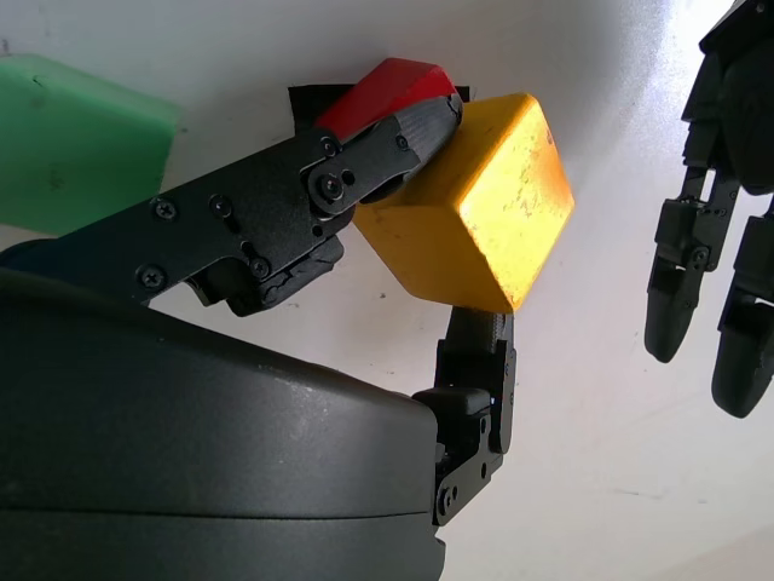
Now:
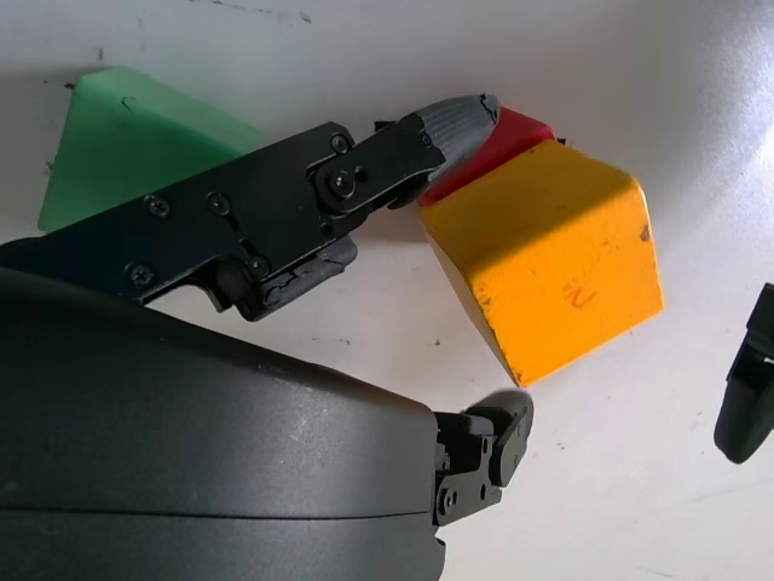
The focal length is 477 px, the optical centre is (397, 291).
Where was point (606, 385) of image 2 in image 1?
[546, 318]
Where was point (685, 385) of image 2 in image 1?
[618, 309]
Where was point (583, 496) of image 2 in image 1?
[543, 428]
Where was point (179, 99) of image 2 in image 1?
[93, 81]
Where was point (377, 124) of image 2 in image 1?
[291, 89]
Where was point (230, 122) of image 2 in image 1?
[147, 99]
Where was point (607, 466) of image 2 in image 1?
[560, 396]
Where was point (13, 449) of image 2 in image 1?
on the gripper
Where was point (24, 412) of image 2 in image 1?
on the gripper
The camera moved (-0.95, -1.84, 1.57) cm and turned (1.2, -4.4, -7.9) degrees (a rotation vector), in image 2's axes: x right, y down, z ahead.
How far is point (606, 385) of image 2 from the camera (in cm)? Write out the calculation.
In image 1: (546, 318)
Lens distortion: small
Without the rotation = (546, 318) rotated by (-1.2, 4.4, 7.9) degrees = (581, 352)
Shift in y = 352 − 385 = -33 px
Pixels from centre = 352 − 291 = 61 px
Depth = (focal length × move down − pixels from centre × move ahead) ÷ shift = (477 × (-1.84) − 61 × 1.57) ÷ (-33) = (-877.68 − 95.77) ÷ (-33) = -973.45 ÷ (-33) = 29.5 cm
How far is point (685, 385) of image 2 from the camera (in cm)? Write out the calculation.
In image 1: (618, 309)
Lens distortion: small
Without the rotation = (618, 309) rotated by (-1.2, 4.4, 7.9) degrees = (659, 354)
Shift in y = 354 − 385 = -31 px
Pixels from centre = 354 − 291 = 63 px
Depth = (focal length × move down − pixels from centre × move ahead) ÷ shift = (477 × (-1.84) − 63 × 1.57) ÷ (-31) = (-877.68 − 98.91) ÷ (-31) = -976.59 ÷ (-31) = 31.5 cm
